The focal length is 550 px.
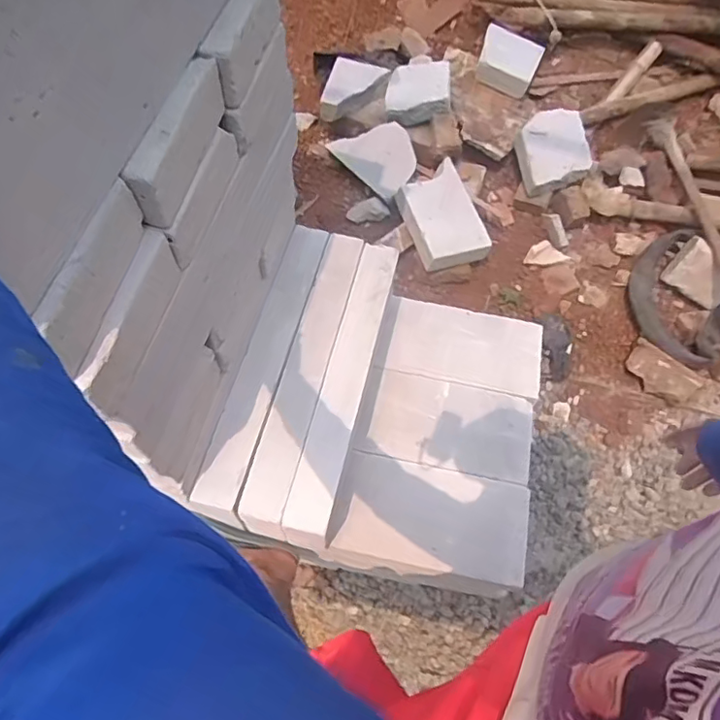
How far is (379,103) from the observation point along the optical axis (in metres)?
1.710

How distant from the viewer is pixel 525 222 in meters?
1.755

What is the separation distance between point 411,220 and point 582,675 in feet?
4.652

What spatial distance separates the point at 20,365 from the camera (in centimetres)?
20.6

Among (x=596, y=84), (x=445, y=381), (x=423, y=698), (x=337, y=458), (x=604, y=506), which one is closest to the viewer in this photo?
(x=423, y=698)

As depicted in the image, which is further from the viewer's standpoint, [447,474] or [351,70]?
[351,70]

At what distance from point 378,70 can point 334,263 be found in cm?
93.5

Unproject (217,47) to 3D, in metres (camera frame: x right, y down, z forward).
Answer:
(-0.159, -0.350, 0.622)

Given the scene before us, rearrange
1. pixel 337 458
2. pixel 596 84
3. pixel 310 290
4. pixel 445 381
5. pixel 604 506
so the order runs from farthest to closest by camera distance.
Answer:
pixel 596 84 > pixel 604 506 > pixel 445 381 > pixel 310 290 > pixel 337 458

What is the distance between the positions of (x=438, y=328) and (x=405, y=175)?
615 mm

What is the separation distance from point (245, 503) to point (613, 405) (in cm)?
119.0

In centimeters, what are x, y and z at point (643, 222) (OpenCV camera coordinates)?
(88.0, -42.5, 168.9)

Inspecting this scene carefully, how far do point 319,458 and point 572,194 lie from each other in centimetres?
121.3

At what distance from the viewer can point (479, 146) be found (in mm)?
1706

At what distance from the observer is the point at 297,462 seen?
0.928 m

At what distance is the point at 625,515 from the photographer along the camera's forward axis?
1.411 meters

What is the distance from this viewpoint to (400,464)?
112.4 centimetres

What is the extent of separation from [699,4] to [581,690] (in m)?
2.137

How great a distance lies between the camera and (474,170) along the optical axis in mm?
1735

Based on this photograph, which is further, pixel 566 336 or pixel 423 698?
pixel 566 336

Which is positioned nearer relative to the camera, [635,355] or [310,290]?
[310,290]

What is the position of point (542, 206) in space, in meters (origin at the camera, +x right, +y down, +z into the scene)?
(0.569, -0.478, 1.702)

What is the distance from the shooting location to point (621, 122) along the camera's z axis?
172.3cm
